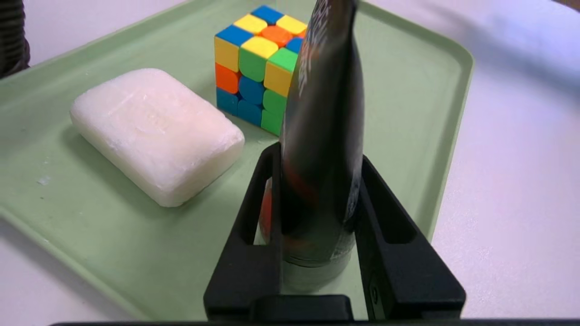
- To reach the colourful puzzle cube at pixel (258, 63) in this image, which way should the white soap bar go vertically?
= up
- I'm curious, is the white soap bar wider than 5 inches? Write 1 for yes and 0 for no.
= 0
- In terms of the image's left and right, which way does the white soap bar go to reach the black tube?
= right
